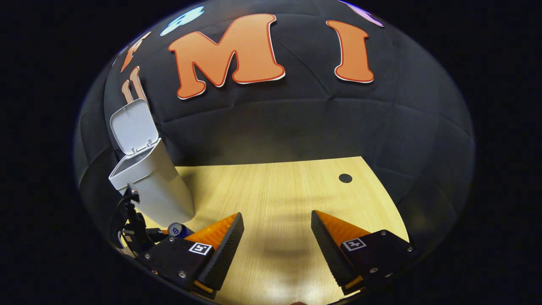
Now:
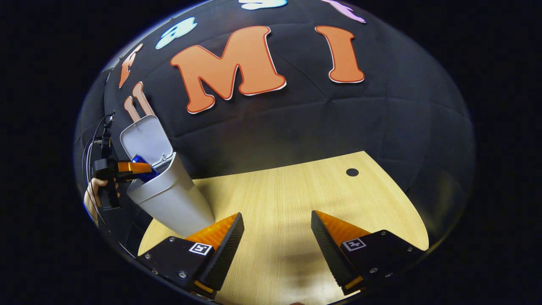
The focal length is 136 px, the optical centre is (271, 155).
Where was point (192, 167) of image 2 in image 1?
[178, 153]
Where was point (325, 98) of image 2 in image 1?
[327, 95]
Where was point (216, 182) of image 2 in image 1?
[201, 172]
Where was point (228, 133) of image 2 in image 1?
[217, 123]
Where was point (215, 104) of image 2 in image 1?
[205, 91]
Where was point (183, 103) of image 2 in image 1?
[174, 89]
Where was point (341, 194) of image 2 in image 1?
[329, 201]
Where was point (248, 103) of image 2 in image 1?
[241, 92]
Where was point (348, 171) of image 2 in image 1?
[341, 176]
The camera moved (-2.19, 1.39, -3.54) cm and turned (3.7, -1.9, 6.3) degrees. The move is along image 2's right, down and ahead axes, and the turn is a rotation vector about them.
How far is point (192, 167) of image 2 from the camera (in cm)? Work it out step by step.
Same point in image 1: (178, 153)
Lens distortion: too large to triangulate
Estimated depth ~ 59.1 cm
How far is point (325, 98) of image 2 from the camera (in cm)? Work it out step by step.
Same point in image 1: (327, 95)
Lens distortion: too large to triangulate
Estimated depth ~ 38.0 cm
